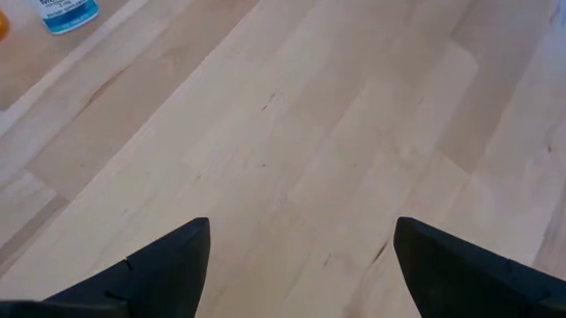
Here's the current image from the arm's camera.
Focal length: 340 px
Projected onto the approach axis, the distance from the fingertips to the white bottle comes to 9 inches.
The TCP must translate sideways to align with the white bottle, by 7 inches to the left.
